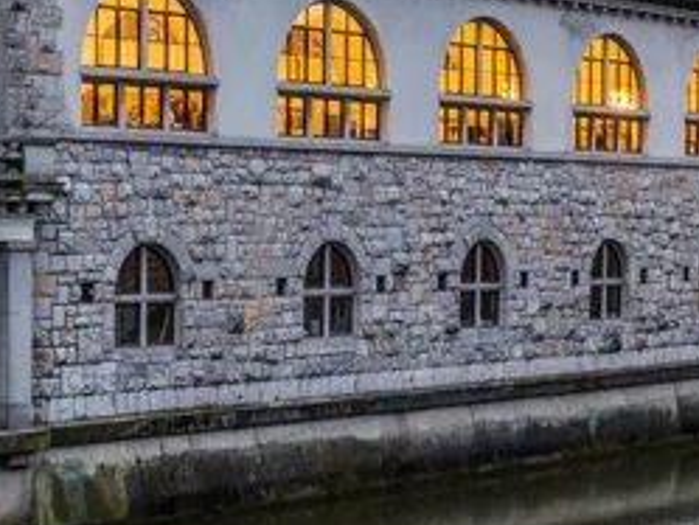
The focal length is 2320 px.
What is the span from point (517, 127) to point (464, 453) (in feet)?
20.5

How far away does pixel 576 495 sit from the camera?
3635cm

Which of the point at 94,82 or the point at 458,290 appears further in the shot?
the point at 458,290

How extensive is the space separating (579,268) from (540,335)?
167 cm

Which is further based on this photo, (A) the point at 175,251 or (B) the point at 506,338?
(B) the point at 506,338

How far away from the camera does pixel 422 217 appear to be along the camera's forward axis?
37795mm

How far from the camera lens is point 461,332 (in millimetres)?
38622

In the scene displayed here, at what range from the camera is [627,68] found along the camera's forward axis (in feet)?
142

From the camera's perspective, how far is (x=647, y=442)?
4183cm

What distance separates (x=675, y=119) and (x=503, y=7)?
19.6 ft

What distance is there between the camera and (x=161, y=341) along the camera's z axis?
32.9m

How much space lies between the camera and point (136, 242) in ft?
106

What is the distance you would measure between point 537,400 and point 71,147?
11.5 meters

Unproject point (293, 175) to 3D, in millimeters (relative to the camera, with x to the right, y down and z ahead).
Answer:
(-848, -1315, 34999)

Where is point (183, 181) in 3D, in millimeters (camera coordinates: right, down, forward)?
(-2364, -1162, 33048)

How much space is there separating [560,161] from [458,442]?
20.4 ft

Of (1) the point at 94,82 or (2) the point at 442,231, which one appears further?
(2) the point at 442,231

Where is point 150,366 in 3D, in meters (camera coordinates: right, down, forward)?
(-2.78, 1.45, 32.39)

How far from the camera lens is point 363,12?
3661cm

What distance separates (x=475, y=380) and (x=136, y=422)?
8.48 meters

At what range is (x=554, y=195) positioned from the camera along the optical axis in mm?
40965
